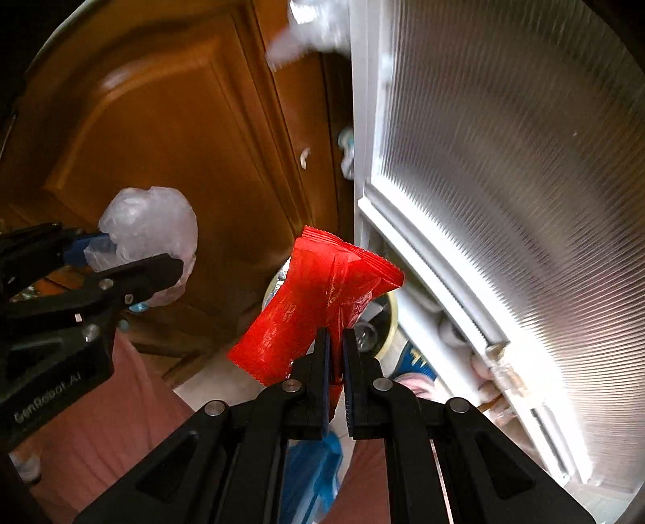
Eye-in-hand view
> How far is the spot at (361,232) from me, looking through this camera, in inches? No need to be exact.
approx. 19 inches
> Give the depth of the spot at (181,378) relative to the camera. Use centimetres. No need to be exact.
approx. 59 centimetres
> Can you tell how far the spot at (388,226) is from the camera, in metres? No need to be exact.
approx. 0.35 metres
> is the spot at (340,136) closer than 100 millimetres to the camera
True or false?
false
